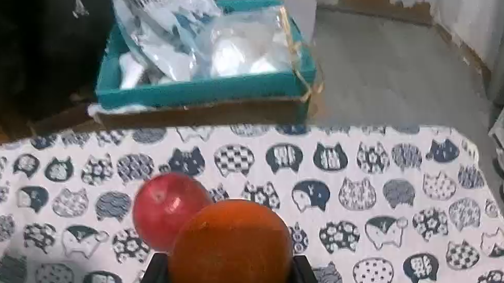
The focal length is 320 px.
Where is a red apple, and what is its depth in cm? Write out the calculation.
Location: (169, 200)
Opposite edges: (140, 236), (190, 177)
Apparent size = sqrt((190 - 140)^2 + (236 - 177)^2) = 77 px
Physical size ≈ 6.6 cm
Distance from the camera = focal length * physical size / apparent size = 320 * 6.6 / 77 = 27.4 cm
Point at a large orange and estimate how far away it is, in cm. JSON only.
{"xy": [229, 264], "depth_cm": 9.5}
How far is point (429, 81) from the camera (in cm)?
106.7
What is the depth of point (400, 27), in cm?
133.6
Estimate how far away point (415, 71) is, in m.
1.10
